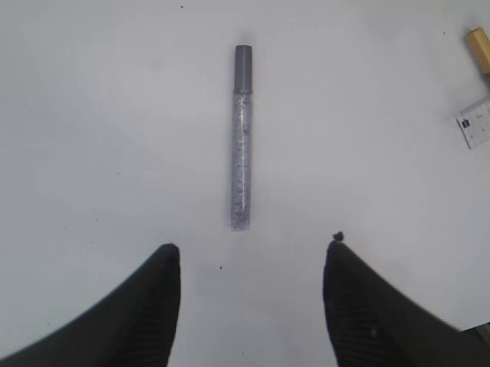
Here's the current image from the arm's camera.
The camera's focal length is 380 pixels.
The side-to-side move that centers the gripper on the silver glitter pen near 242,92 is 0.006 m to the left.
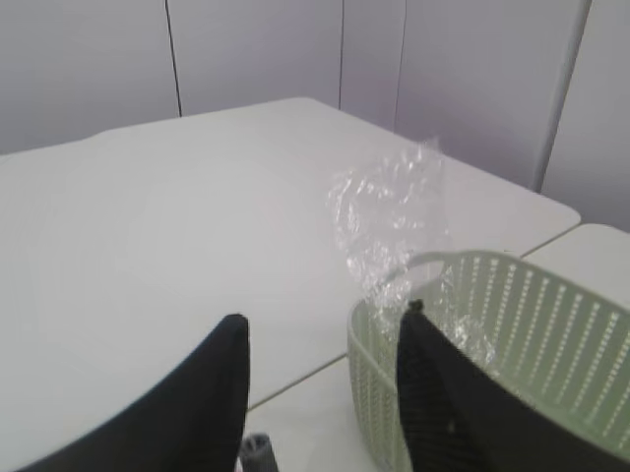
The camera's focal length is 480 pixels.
The side-to-side move that centers the gripper on the basket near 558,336 is 0.157 m to the right.
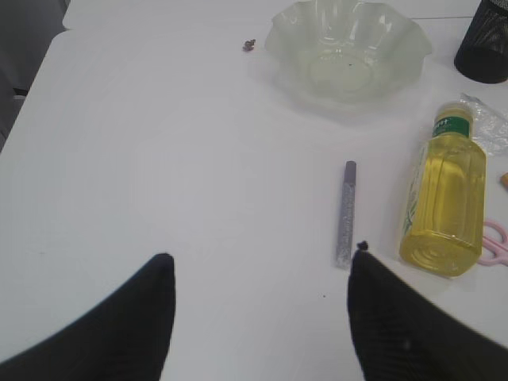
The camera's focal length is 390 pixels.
The side-to-side move that centers the gripper on the pink scissors is 0.228 m to the right.
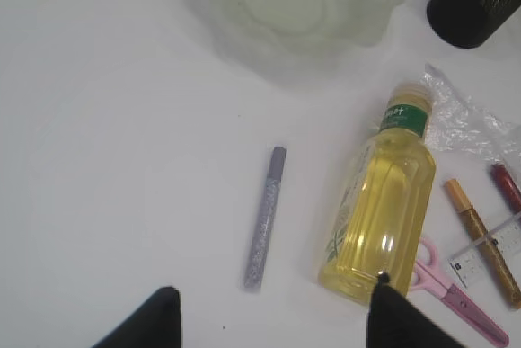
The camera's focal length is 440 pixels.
The side-to-side move that centers the gripper on the bottle near 377,229 is 0.079 m to the right.
